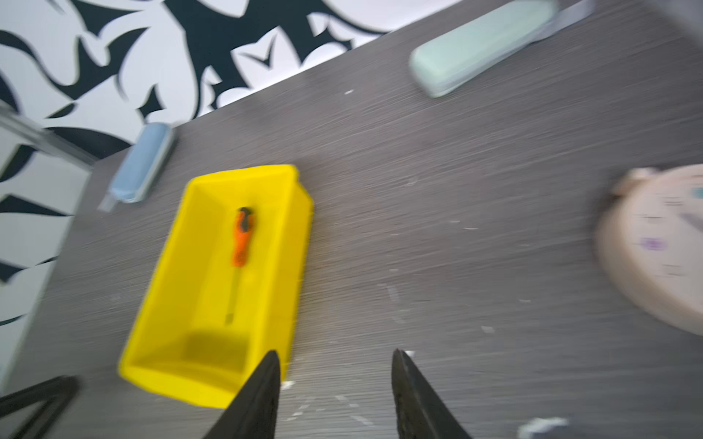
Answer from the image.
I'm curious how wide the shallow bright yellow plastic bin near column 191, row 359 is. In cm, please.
I'd estimate 18.4 centimeters.
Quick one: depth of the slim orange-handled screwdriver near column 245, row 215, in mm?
Close to 348 millimeters.
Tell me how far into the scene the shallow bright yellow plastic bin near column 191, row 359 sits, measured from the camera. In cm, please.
Looks like 32.1 centimeters.
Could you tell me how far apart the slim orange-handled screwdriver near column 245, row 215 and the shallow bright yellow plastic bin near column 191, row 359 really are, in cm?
Roughly 18.8 centimeters in a straight line.
